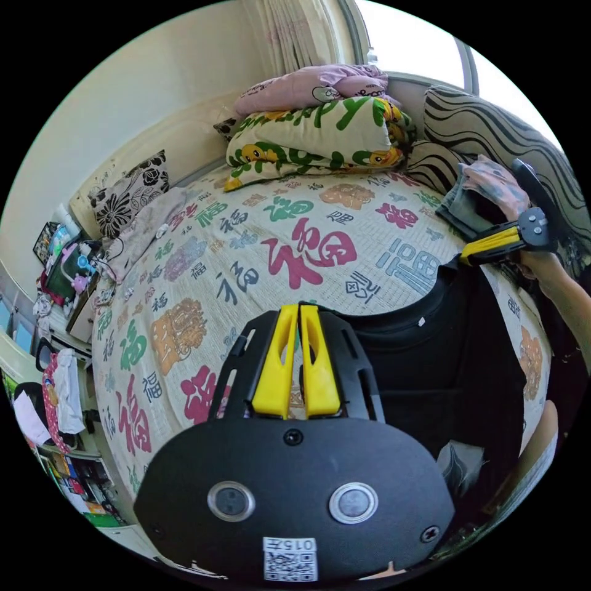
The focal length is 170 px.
Question: For the point at x=275, y=272 and the point at x=263, y=192, which is farther from the camera?
Answer: the point at x=263, y=192

Question: Could you estimate how far the point at x=428, y=233 is from the camera? (Unit: centimeters)
Answer: ~38 cm

Question: In this picture, how far from the camera is the point at x=149, y=366? (Unit: centimeters)
Answer: ~32 cm

Question: Please tell me the depth of the point at x=194, y=268 as seen from the camera. (Unit: centimeters)
Answer: ~44 cm

